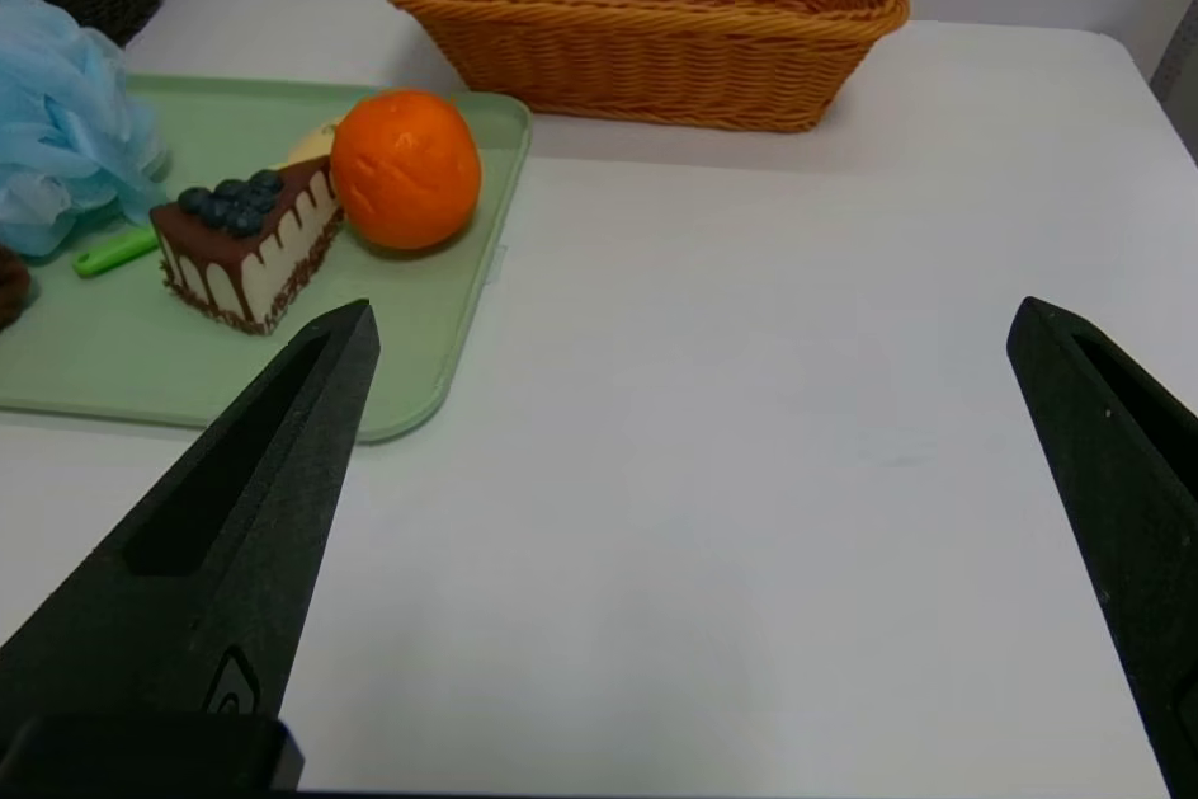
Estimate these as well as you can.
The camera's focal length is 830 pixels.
In a left-to-right mirrored copy of this picture, which half holds the orange near (406, 169): right or left?
right
Between saying the cake is on the photo's right and saying it is on the photo's left, which is accurate, the first or the second?
the second
Would the horizontal pixel coordinate of the centre be larger than that of the cake?
yes
